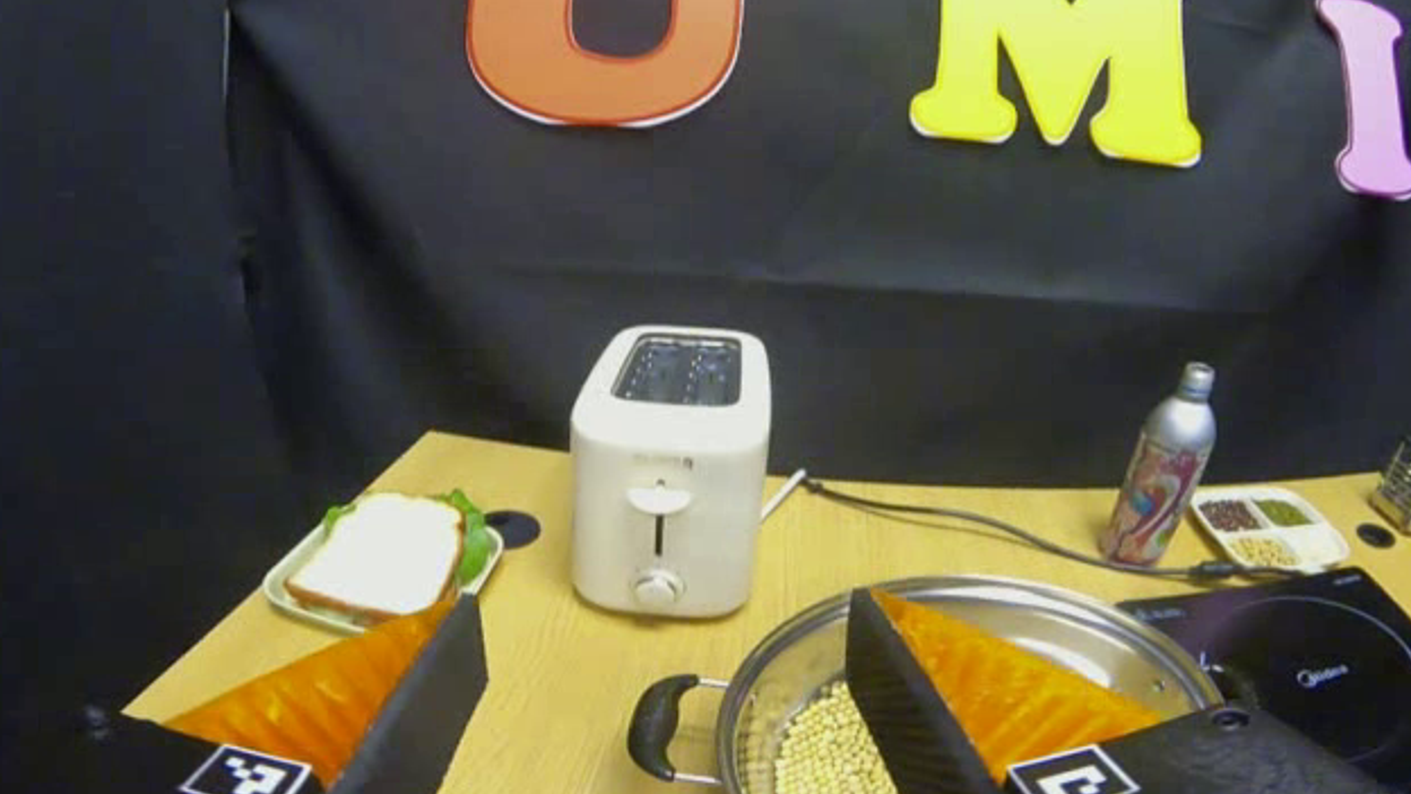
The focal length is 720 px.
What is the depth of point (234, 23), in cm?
58.6
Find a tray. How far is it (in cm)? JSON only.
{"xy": [1267, 528], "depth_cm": 45.7}
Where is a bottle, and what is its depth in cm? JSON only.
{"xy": [1176, 433], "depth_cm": 42.4}
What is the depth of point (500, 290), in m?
0.659
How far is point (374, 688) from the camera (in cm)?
9.8
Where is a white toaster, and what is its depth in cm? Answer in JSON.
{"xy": [674, 399], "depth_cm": 42.1}
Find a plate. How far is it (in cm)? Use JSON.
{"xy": [283, 596], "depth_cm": 35.9}
